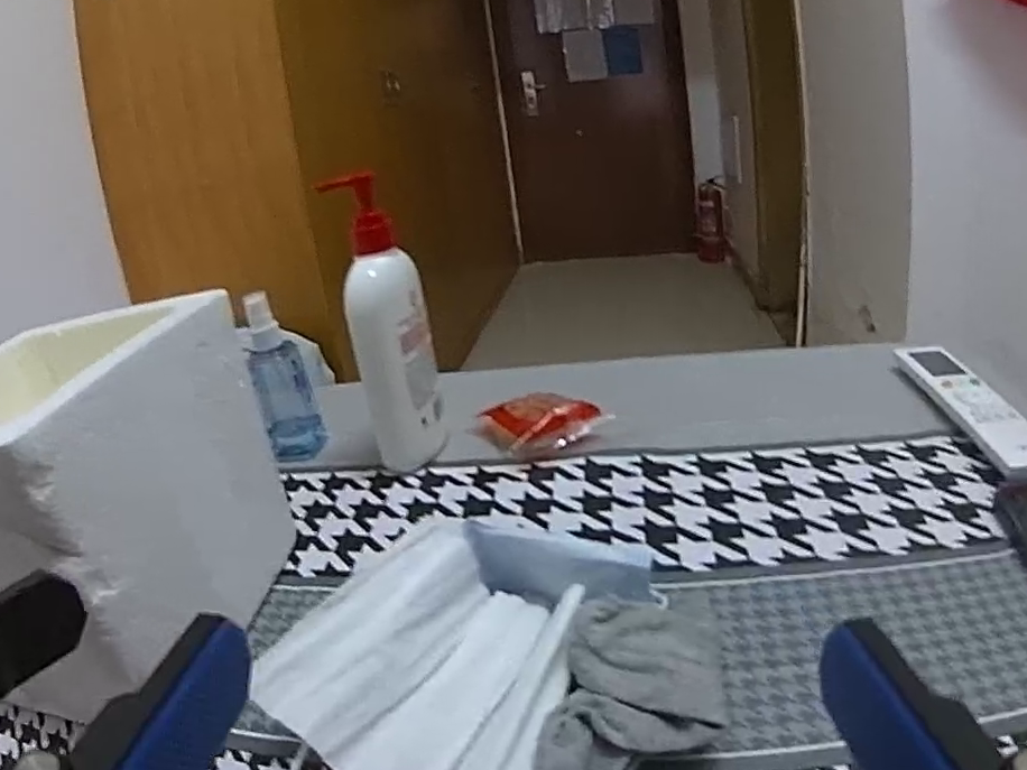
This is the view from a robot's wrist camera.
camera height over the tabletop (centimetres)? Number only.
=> 22.6
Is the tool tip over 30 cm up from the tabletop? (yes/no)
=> no
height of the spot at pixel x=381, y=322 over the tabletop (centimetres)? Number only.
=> 10.8
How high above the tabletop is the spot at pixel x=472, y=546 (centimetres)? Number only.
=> 4.1
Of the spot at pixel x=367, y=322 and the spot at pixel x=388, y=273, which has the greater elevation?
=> spot at pixel x=388, y=273
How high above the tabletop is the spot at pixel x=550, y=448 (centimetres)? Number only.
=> 0.0
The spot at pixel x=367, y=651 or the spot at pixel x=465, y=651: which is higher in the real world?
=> spot at pixel x=367, y=651
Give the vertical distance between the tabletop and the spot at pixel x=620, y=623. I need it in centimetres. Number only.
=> 3.5
